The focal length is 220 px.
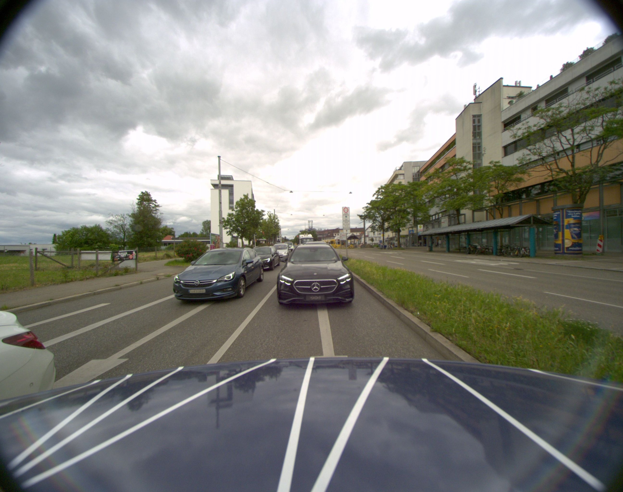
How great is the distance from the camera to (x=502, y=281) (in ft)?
31.6

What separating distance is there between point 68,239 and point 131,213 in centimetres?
1781

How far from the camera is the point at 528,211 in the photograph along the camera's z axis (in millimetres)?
27683

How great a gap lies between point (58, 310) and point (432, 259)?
25.8 m

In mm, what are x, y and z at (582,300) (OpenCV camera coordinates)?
(7964, 1538, 6457)

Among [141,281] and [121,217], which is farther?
[121,217]

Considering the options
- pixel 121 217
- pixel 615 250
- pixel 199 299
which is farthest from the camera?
pixel 121 217

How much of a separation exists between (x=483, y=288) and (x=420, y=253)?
24.7 metres

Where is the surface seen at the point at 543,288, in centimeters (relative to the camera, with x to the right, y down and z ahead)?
(867, 151, 822)

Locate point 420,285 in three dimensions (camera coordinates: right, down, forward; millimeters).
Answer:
(3018, 1041, 6149)

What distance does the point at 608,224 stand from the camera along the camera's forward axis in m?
20.8

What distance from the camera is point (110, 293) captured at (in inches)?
310

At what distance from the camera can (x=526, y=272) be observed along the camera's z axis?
42.0 feet

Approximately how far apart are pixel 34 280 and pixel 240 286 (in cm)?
1063

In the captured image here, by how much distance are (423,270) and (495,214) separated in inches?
972

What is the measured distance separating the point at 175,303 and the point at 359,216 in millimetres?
46638

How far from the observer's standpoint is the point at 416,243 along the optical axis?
55.6 m

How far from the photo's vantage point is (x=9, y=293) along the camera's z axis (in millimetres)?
7183

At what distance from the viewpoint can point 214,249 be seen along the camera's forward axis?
31925 millimetres

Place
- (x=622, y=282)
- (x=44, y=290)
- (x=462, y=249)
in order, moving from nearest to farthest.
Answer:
(x=44, y=290) < (x=622, y=282) < (x=462, y=249)

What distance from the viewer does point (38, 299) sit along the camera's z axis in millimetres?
6795

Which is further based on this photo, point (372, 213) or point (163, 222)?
point (163, 222)

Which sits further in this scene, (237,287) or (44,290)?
(44,290)
